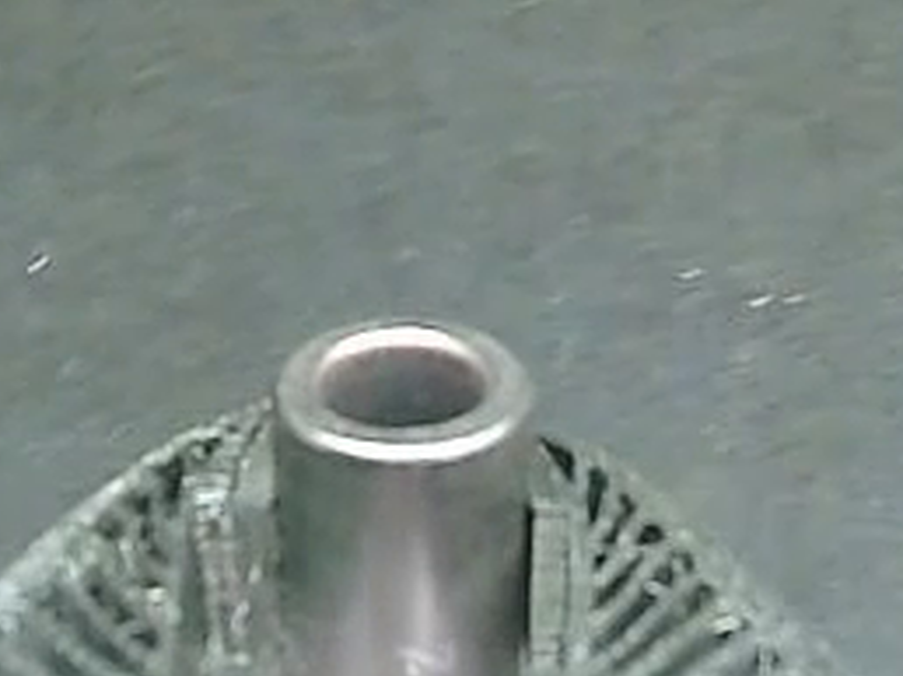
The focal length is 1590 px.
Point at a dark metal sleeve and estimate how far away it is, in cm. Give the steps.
Location: (407, 576)
Endpoints: (274, 581), (526, 581)
Apparent size = 526 − 274 = 252 px
Physical size ≈ 2.0 cm
Distance = focal length × physical size / apparent size = 1590 × 2.0 / 252 = 12.6 cm
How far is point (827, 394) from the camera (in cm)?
25.0
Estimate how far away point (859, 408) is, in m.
0.251
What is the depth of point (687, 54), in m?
0.243
